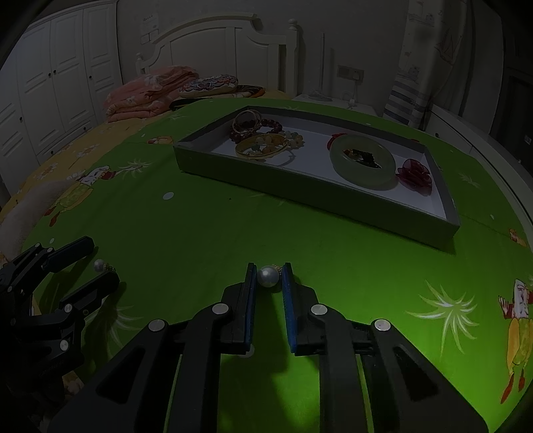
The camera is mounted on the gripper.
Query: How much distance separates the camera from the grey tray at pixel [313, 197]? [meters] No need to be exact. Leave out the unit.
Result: 0.16
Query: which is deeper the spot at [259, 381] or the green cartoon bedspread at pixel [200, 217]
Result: green cartoon bedspread at pixel [200, 217]
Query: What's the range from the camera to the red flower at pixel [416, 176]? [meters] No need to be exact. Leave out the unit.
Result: 0.18
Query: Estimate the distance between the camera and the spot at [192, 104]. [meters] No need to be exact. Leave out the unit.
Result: 0.46
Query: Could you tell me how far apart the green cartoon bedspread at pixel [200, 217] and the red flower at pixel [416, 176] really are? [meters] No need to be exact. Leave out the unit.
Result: 0.23
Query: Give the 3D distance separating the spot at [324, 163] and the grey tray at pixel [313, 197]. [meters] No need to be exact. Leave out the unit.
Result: 0.08
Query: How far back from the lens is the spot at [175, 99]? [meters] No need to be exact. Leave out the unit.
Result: 1.09
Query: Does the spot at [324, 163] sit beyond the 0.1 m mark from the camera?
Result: Yes
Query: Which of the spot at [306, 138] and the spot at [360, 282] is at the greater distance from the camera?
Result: spot at [306, 138]
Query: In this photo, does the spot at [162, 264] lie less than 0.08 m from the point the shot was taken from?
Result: No
